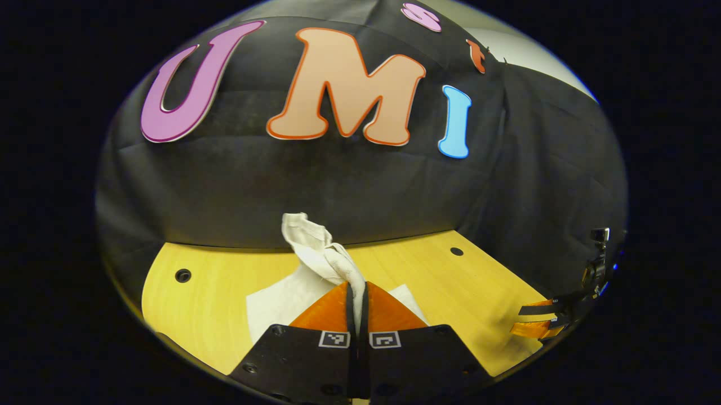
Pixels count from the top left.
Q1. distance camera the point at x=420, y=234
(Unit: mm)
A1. 637 mm, roughly.

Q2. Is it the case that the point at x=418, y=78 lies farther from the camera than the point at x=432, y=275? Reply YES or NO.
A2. NO

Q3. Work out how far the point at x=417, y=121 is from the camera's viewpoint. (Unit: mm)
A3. Maybe 406 mm.

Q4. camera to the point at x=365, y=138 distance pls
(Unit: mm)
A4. That's 371 mm.

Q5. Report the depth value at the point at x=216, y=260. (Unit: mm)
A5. 337 mm or so.

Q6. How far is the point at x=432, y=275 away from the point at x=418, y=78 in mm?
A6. It's about 610 mm.

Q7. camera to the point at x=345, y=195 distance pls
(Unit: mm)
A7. The camera is 423 mm from the point at x=345, y=195.

